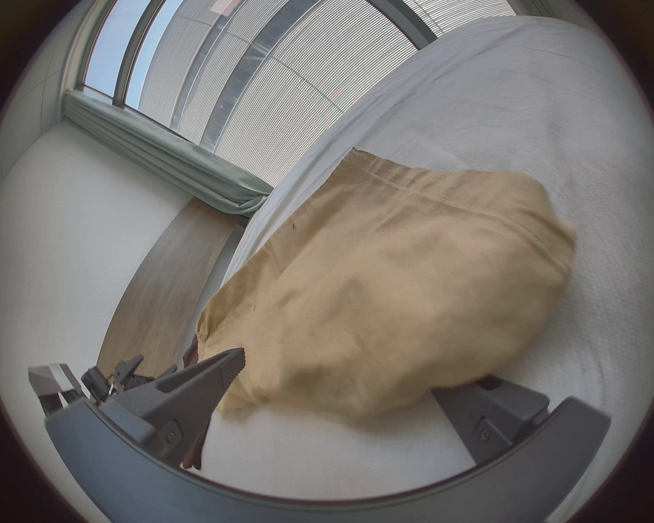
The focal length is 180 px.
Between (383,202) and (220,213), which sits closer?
(383,202)

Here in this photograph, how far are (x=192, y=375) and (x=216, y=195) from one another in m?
1.300

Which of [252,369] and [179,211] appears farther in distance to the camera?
[179,211]

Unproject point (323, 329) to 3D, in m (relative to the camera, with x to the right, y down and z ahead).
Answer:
(-0.002, 0.034, 0.086)

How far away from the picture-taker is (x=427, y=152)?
0.130 meters

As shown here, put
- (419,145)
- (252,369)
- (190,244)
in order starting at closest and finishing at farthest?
(252,369) → (419,145) → (190,244)

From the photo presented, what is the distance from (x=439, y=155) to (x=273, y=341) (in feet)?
0.644

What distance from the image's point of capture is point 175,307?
2.376ft

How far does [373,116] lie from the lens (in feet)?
1.001

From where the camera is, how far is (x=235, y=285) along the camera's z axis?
28.6cm

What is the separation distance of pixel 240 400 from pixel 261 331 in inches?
3.94

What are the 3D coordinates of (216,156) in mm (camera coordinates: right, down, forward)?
(-735, -698, 948)

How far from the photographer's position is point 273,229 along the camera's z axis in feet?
1.498

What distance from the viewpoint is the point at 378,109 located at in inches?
12.06

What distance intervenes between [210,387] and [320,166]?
447 millimetres

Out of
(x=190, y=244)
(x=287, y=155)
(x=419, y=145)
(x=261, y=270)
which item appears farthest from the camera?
(x=287, y=155)

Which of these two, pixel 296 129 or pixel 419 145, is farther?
pixel 296 129

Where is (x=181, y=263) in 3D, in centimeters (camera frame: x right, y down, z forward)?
(-84.1, 1.2, 84.0)

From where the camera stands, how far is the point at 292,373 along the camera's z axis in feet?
0.292

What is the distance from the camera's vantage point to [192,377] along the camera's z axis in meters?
0.049

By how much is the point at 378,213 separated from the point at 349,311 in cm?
8.6

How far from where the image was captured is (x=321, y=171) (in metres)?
0.362

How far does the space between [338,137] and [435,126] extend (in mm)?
376
